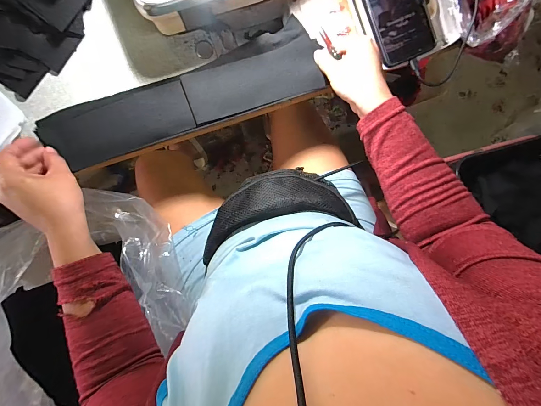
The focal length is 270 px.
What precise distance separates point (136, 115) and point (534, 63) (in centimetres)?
175.5

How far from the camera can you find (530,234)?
52.0 cm

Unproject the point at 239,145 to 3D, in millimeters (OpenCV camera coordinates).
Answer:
(-126, -232, 1086)

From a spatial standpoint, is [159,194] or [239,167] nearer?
[159,194]

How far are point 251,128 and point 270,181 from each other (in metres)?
0.671

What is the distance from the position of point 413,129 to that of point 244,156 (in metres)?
0.847

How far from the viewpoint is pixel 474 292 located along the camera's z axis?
0.608ft

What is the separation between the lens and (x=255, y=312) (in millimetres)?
242

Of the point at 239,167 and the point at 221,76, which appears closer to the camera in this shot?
the point at 221,76

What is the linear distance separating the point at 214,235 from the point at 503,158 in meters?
0.559

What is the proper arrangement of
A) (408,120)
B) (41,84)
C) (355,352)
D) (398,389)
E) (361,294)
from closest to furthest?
(398,389), (355,352), (361,294), (408,120), (41,84)

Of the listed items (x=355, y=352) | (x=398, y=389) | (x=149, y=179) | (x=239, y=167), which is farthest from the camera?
(x=239, y=167)

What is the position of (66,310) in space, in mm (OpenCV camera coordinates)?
(-241, 126, 320)

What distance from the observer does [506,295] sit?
0.656ft

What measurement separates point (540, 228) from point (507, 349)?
525 mm

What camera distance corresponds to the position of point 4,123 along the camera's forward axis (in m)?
0.359

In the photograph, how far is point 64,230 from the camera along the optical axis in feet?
1.043

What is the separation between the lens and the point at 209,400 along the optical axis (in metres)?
0.194

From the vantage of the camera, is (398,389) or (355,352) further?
(355,352)

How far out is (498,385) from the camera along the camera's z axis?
0.466 ft

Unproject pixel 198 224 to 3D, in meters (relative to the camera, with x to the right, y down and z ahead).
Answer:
(-0.134, 0.040, 0.505)

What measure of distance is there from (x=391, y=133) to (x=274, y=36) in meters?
0.212

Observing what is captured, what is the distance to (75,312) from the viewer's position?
0.316m
